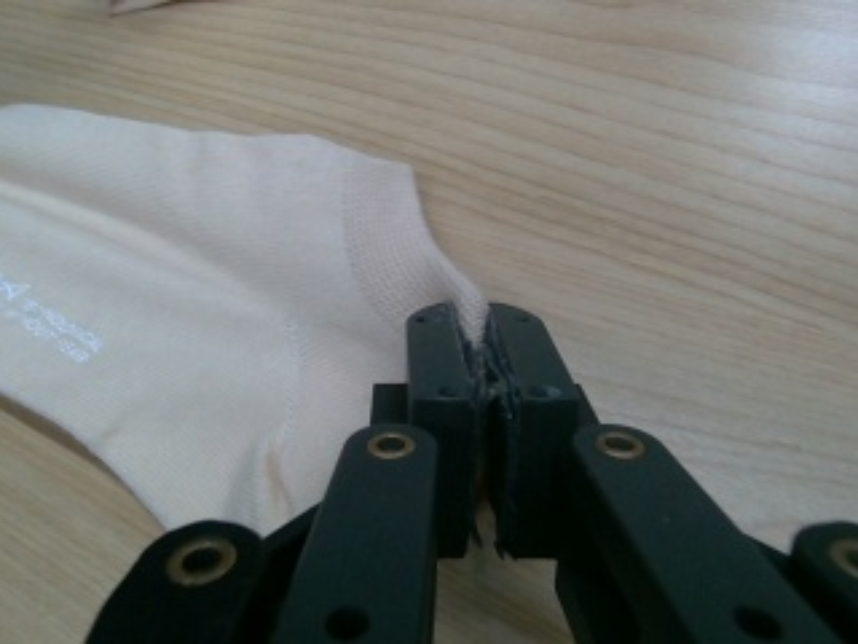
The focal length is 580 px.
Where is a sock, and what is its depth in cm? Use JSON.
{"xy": [172, 277], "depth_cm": 12.4}
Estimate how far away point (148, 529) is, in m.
0.100
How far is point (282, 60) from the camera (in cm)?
17.4
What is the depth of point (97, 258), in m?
0.133
